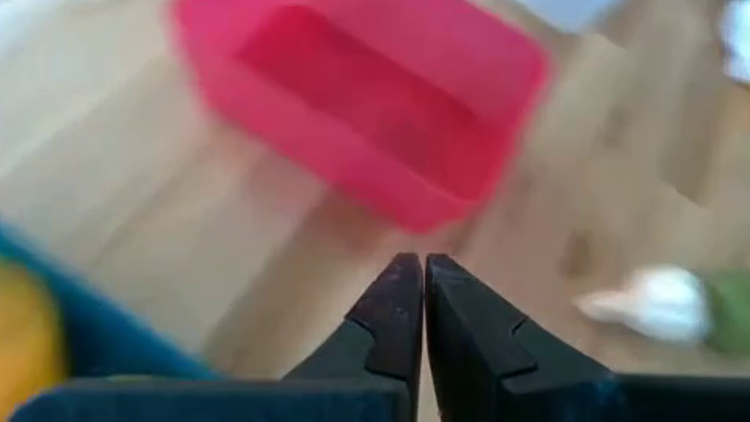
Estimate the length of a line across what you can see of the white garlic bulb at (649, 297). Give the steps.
Actual size ≈ 3.9 cm
Edges: (639, 332), (659, 268)
Apparent size = √((659 - 639)² + (332 - 268)²) = 67 px
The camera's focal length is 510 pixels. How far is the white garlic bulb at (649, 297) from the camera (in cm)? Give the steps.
Depth = focal length × actual size / apparent size = 510 × 3.9 / 67 = 29.7 cm
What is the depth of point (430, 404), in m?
0.26
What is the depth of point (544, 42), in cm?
39.9
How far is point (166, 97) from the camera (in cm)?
29.7
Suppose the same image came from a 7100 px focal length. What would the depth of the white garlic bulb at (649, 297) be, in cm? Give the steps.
Depth = focal length × actual size / apparent size = 7100 × 3.9 / 67 = 413.3 cm
